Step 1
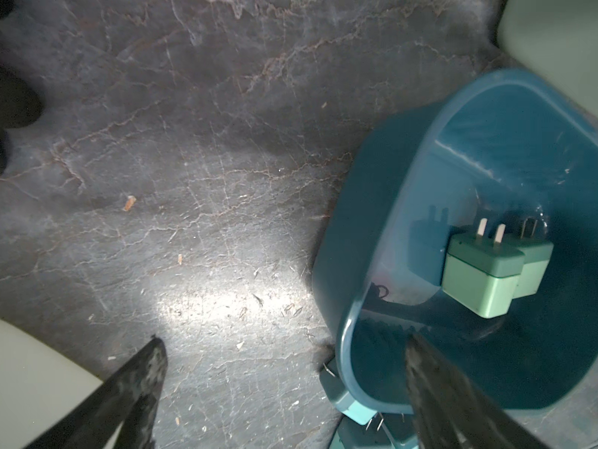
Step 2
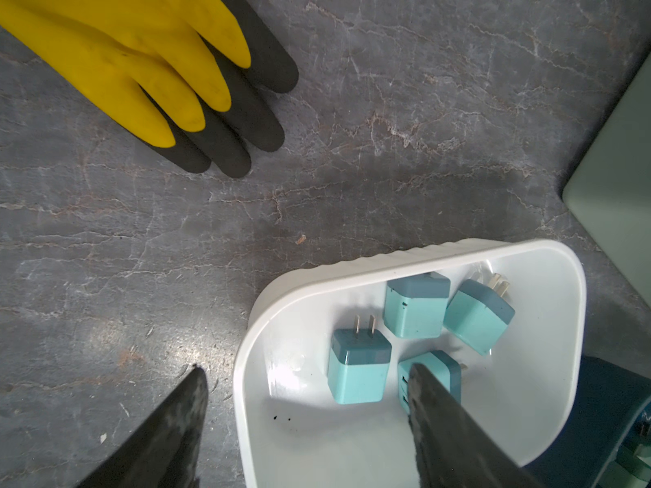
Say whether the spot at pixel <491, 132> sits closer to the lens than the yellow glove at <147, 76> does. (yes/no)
No.

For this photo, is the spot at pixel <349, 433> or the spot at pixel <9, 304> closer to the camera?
spot at pixel <9, 304>

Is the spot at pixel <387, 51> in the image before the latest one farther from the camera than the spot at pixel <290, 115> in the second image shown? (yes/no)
No.

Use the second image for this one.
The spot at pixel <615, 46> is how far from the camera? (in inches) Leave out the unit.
10.4

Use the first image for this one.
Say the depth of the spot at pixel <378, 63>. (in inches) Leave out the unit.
6.1

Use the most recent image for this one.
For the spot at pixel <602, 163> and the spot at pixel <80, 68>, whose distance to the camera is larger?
spot at pixel <602, 163>

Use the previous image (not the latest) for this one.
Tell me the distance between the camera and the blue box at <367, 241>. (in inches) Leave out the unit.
4.5

